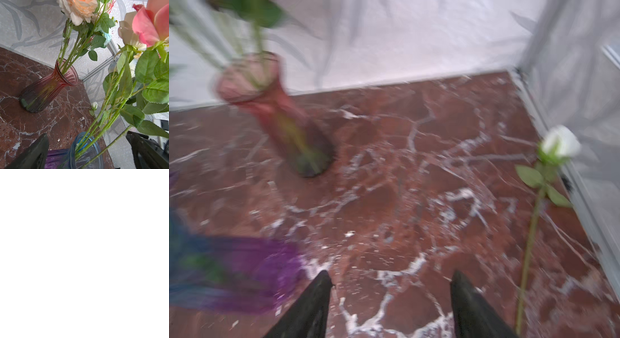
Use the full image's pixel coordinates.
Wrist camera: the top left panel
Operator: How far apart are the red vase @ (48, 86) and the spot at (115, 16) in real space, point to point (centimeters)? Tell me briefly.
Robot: The distance is about 52.0 centimeters.
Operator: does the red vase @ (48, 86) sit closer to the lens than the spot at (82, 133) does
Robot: no
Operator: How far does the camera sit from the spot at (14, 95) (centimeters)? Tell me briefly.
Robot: Roughly 36.3 centimeters from the viewpoint.
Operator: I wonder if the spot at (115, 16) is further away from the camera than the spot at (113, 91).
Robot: yes
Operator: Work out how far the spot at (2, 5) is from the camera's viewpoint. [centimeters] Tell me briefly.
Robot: The depth is 34.6 centimeters.
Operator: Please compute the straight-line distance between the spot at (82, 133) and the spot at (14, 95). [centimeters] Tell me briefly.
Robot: About 30.2 centimeters.
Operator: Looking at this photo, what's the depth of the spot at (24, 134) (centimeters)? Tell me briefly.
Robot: Depth: 32.8 centimeters.
